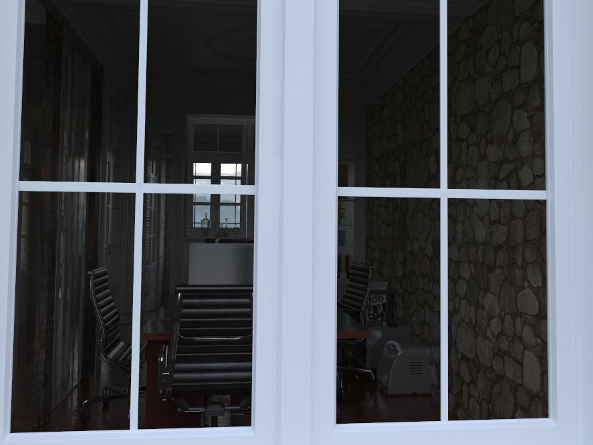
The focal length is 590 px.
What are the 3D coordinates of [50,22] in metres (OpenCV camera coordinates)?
(-1.67, -1.36, 3.96)

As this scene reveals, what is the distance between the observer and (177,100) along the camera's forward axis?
6.84 meters

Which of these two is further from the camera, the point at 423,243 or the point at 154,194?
the point at 154,194

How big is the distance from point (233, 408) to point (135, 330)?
2.09 metres

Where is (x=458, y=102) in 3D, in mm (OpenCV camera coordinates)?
(1161, -858, 4180)

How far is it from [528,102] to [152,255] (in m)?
7.37

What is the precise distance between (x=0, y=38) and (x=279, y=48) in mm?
631

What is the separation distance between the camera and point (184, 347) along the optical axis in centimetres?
310

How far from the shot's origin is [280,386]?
53.8 inches

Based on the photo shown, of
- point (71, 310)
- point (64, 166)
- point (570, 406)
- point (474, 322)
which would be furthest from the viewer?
point (64, 166)

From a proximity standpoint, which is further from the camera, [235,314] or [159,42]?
[159,42]

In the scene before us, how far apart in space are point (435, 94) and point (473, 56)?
2.47 ft

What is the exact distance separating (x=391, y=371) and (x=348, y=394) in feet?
1.29

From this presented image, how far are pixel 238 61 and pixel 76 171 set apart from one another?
2.02m

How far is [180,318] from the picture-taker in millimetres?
3047

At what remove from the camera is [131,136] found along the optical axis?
682 centimetres

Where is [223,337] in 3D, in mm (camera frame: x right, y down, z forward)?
(-381, 601, 3113)

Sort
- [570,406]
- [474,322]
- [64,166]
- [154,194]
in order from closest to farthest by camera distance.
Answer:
[570,406]
[474,322]
[154,194]
[64,166]

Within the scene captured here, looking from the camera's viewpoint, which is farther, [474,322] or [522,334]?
[474,322]

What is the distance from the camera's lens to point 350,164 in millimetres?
8223

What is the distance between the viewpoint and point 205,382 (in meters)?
3.14

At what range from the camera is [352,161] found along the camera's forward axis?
7.11m

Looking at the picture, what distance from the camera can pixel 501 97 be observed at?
351 cm
